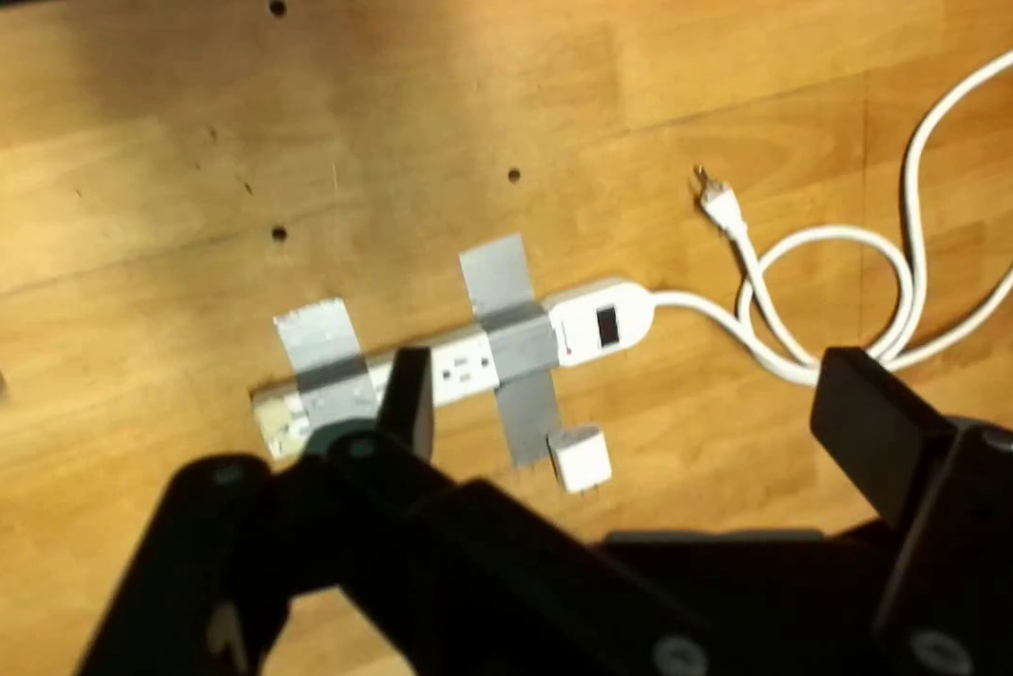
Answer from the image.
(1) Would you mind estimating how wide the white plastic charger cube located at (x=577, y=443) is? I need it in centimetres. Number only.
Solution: 4.4
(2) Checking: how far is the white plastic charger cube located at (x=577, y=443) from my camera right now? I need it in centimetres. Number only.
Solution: 53.7
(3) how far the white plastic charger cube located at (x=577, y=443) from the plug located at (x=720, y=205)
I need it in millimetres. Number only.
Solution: 204
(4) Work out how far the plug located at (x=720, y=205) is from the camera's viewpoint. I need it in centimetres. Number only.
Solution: 49.4
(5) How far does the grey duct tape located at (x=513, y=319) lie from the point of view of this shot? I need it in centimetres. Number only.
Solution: 48.7
